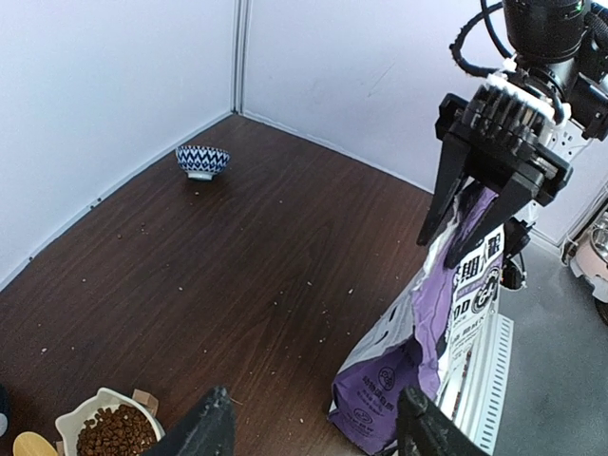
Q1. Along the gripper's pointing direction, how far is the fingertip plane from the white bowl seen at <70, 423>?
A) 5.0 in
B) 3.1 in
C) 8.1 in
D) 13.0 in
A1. B

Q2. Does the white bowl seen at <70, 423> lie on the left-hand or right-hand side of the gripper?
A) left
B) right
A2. A

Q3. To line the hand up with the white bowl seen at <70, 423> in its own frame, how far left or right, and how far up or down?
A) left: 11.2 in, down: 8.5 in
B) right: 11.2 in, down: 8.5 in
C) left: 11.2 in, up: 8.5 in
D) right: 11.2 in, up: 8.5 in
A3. A

